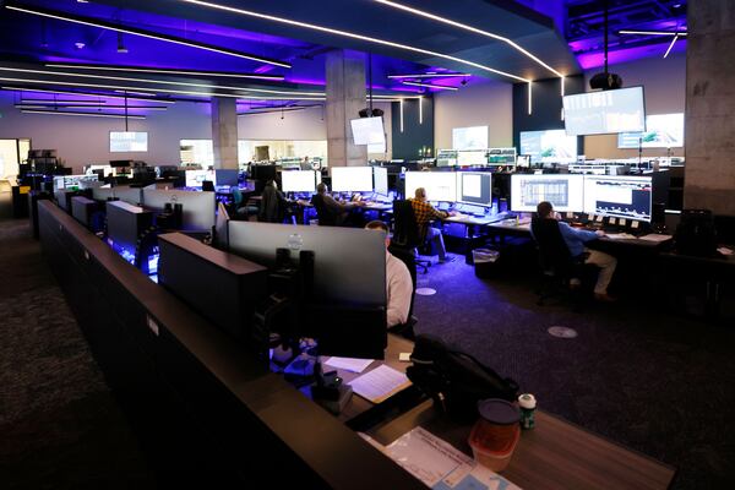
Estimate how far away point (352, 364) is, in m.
1.871
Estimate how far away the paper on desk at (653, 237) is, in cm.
465.8
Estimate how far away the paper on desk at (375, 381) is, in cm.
170.0
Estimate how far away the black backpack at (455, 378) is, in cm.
141.9
